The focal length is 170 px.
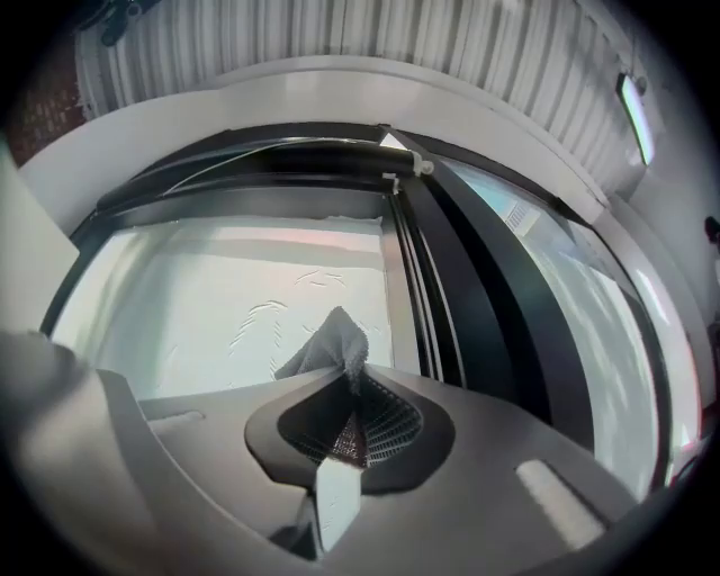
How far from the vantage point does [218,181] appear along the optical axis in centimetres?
18.3

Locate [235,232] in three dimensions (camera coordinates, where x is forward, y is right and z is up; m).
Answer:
(0.234, -0.199, 0.086)

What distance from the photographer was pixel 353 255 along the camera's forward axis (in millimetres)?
222

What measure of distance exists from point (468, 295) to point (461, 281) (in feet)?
0.037

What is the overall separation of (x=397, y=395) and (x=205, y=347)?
0.611 ft

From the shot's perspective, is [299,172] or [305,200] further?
[305,200]

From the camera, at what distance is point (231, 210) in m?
0.243

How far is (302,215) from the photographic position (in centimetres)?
26.0

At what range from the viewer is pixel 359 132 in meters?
0.758

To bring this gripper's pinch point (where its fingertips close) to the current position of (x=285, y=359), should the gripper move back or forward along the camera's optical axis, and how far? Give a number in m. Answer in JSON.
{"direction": "forward", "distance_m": 0.034}

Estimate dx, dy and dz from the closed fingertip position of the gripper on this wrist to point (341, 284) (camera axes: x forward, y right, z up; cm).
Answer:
(8.8, -1.3, 5.5)

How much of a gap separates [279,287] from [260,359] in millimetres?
81

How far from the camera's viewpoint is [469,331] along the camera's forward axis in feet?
0.279

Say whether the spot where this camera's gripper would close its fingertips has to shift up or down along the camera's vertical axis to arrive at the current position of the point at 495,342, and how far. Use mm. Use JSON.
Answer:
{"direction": "up", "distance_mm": 22}

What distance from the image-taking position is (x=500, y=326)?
7.9cm

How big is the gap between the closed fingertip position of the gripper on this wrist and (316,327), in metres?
0.065

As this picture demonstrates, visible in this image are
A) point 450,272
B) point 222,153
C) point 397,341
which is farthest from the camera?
point 222,153

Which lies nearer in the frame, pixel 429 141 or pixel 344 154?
pixel 344 154

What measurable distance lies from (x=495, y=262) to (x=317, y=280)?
17.1cm

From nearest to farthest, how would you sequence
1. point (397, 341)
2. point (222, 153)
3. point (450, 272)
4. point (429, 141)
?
1. point (450, 272)
2. point (397, 341)
3. point (222, 153)
4. point (429, 141)

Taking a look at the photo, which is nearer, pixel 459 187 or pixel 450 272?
pixel 450 272

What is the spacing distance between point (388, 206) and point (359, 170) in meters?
0.060

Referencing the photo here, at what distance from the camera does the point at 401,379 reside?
0.268ft

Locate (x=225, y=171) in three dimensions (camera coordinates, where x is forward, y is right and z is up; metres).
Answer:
(0.179, -0.191, 0.164)

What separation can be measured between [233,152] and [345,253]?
0.230 m

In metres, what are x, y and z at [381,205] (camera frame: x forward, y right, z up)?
(0.238, 0.035, 0.120)

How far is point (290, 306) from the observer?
0.562 ft
